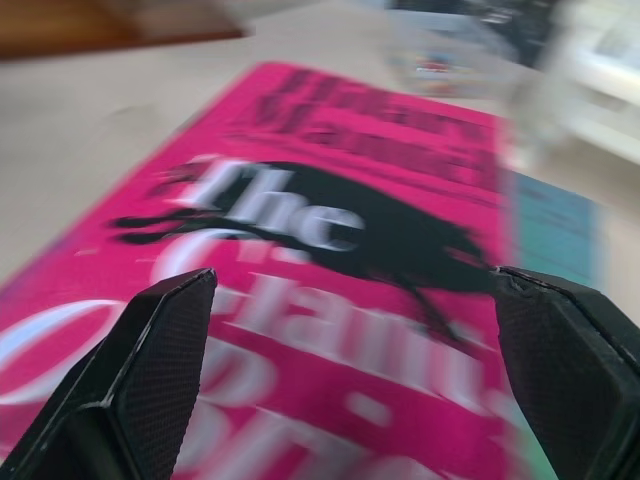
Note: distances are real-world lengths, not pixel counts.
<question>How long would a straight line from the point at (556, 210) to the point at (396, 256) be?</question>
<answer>14.4 cm</answer>
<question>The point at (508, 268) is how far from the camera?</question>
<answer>9.7 cm</answer>
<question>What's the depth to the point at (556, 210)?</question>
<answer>23.2 cm</answer>
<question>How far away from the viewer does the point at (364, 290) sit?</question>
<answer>13.3 cm</answer>
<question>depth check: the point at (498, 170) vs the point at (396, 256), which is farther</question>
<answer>the point at (498, 170)</answer>
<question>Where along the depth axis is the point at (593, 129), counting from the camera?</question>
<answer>24.5 cm</answer>
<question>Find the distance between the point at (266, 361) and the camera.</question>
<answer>11.5 cm</answer>
